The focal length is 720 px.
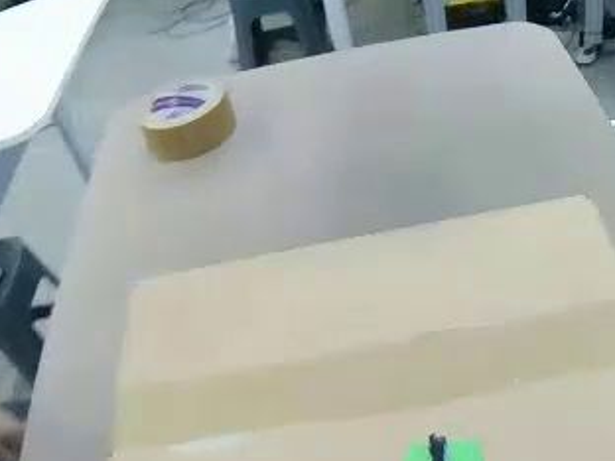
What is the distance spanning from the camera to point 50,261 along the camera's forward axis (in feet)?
7.06

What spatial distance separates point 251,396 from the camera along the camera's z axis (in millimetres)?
432

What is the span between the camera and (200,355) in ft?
1.52

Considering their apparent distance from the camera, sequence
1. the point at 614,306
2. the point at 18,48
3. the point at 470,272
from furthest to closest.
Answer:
the point at 18,48
the point at 470,272
the point at 614,306

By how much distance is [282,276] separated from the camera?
49.8cm

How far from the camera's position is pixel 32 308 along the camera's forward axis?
157.7cm

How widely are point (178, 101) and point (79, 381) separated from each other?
1.200ft

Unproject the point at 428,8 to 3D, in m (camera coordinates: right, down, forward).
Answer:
(0.376, -0.713, 2.190)

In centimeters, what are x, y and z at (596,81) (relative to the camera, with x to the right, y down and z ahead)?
(97.2, -52.0, 226.3)

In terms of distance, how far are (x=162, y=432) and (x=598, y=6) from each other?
2207 millimetres

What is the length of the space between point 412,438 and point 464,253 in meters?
0.14

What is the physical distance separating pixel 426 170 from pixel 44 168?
7.042 ft

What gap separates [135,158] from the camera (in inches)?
33.17

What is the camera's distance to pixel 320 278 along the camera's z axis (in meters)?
0.49

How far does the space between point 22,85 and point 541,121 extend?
830 millimetres

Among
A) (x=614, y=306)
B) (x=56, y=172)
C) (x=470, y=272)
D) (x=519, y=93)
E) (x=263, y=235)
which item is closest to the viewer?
(x=614, y=306)

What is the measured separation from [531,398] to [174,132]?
52.2 centimetres

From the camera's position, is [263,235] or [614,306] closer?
[614,306]

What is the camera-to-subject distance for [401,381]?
41.7 centimetres

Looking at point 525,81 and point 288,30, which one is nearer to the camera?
point 525,81

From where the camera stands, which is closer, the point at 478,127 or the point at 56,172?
the point at 478,127

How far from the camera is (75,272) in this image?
717 mm

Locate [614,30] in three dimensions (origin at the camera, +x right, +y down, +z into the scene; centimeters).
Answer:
(108.9, -74.0, 235.0)
